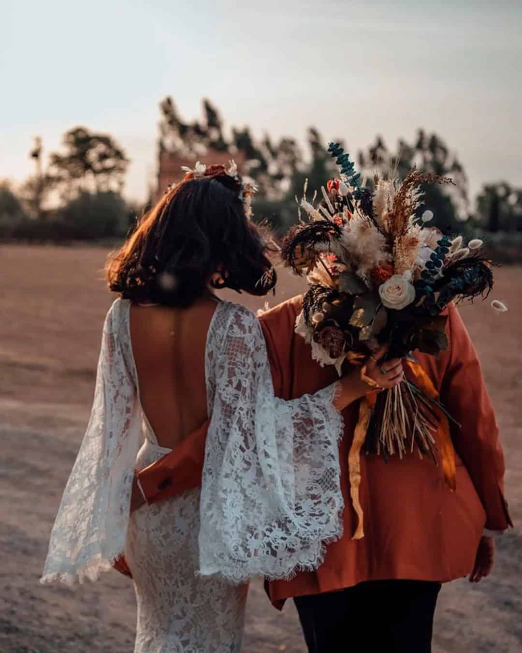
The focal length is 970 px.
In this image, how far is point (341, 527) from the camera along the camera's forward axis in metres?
2.54

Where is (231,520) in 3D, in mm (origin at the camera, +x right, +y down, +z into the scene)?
(-76, 501, 2508)

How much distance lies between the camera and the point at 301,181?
58.4 metres

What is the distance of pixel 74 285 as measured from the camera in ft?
85.8

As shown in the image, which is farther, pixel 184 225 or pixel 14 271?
pixel 14 271

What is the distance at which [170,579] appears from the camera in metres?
2.70

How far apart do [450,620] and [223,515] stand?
2190 mm

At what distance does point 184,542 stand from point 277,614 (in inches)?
74.2

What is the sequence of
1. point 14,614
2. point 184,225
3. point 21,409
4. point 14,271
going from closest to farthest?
point 184,225 < point 14,614 < point 21,409 < point 14,271

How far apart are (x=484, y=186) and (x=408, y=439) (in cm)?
5919

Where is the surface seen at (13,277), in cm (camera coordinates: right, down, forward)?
(-745, -148, 2917)

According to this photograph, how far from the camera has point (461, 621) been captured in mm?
4301

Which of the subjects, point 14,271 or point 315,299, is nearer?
point 315,299

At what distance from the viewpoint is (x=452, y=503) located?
8.56ft

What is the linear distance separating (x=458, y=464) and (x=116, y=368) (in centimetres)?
99

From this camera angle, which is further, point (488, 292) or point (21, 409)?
point (21, 409)

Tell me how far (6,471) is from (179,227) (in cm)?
448

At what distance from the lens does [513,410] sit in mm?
9727

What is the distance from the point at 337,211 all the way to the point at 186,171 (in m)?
0.43

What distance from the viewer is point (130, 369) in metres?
2.71

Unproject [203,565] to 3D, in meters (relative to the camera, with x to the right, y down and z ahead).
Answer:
(-0.15, 0.62, 2.51)

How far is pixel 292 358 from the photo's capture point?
106 inches

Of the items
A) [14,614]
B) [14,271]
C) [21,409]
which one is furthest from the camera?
[14,271]
